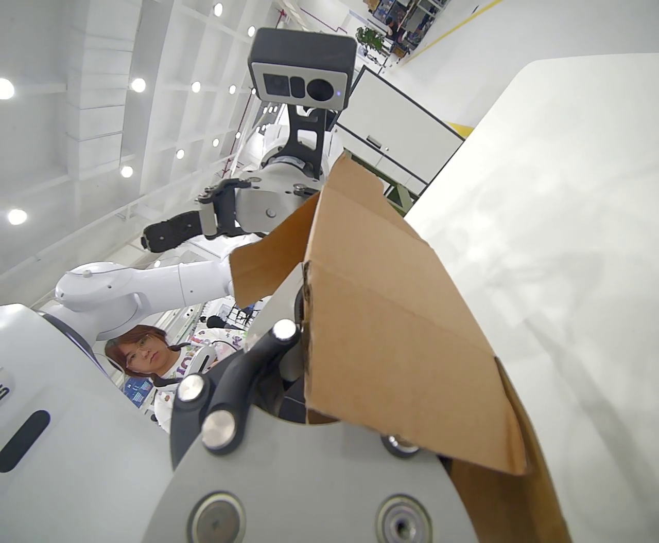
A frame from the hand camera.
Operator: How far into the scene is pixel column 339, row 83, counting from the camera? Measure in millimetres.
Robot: 149 mm.
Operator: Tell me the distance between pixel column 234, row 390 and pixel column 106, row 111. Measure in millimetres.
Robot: 5456 mm.
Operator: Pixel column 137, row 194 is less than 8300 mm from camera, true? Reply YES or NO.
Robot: YES.
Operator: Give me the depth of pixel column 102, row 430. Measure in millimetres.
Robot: 297 mm.
